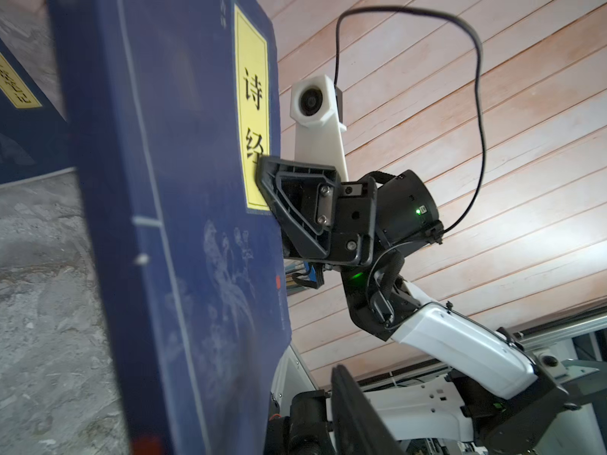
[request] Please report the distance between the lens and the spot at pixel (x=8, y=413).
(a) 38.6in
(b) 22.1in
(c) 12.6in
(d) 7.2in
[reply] d
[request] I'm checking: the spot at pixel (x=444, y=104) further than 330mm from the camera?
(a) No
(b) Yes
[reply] b
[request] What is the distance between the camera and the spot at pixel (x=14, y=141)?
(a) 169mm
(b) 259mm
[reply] b
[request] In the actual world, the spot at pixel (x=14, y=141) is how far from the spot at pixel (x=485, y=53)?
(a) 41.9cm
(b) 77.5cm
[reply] b
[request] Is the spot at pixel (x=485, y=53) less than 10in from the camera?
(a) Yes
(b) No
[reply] b
